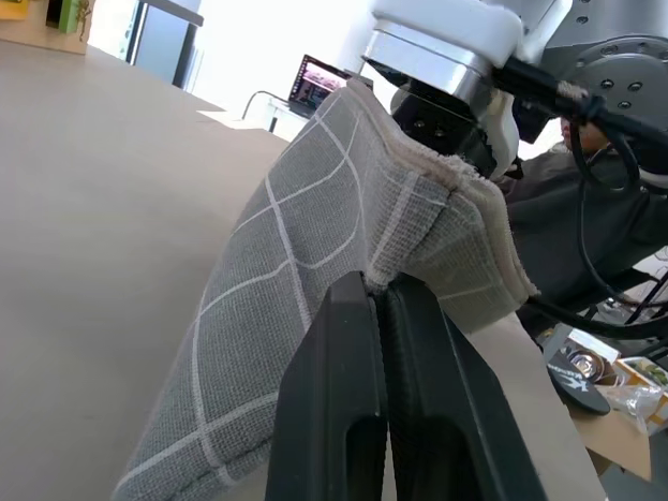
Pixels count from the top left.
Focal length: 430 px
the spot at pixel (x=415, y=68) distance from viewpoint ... 13.6 centimetres.
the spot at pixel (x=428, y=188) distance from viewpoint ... 7.8 centimetres.
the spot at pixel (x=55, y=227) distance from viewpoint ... 19.0 centimetres.
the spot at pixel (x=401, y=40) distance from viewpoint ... 13.4 centimetres.
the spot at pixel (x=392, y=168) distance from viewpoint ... 8.1 centimetres.
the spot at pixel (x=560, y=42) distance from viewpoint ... 17.9 centimetres.
